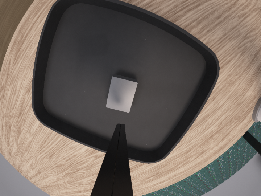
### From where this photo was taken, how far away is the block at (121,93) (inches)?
~6.4 inches

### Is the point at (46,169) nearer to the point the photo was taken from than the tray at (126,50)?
no

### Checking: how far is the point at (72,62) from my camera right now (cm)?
~16.5 centimetres

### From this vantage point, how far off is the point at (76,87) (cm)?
~18.1 centimetres

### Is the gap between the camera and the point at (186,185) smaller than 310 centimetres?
yes

